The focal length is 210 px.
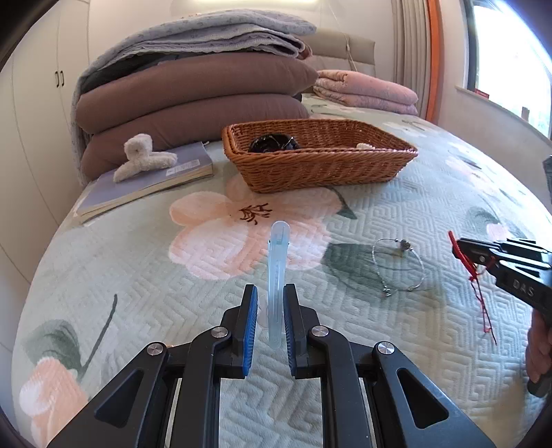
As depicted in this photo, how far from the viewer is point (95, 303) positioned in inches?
5.96

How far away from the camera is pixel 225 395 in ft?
0.354

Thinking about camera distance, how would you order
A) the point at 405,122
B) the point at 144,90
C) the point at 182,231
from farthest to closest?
1. the point at 405,122
2. the point at 144,90
3. the point at 182,231

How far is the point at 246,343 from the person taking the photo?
70 millimetres

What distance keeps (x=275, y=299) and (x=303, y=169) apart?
179mm

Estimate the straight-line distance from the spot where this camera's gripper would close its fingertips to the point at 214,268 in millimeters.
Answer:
75

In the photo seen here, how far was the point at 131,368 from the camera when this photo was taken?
49mm

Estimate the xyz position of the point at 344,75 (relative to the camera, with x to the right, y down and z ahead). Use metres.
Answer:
(0.403, -0.884, 0.883)

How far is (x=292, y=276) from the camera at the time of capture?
176 millimetres

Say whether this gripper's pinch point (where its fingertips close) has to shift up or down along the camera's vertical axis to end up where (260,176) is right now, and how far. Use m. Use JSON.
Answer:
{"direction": "up", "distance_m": 0.104}

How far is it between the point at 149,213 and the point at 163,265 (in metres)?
0.109

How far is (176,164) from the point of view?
0.343 meters

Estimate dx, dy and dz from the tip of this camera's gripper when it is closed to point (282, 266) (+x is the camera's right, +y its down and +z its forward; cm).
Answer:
(0.7, -1.5, 0.2)

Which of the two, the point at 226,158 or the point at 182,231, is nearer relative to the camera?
the point at 182,231

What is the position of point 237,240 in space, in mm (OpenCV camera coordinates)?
(-34, 5, 211)

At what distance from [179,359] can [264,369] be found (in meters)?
0.079

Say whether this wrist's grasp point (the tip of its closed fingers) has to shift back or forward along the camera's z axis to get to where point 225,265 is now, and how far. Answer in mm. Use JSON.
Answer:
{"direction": "forward", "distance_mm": 57}

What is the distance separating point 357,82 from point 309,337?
4.220 feet

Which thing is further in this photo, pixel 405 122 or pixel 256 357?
pixel 405 122

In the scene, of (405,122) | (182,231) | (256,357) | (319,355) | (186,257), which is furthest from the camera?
(405,122)

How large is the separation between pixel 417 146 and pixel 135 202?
70.6 cm

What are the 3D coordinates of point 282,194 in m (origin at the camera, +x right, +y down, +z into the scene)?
(0.013, -0.052, 0.270)

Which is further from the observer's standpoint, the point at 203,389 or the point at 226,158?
the point at 226,158

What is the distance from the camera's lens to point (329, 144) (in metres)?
0.383

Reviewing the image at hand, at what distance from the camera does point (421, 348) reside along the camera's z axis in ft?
0.378

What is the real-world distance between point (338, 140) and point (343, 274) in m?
0.317

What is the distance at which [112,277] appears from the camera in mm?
178
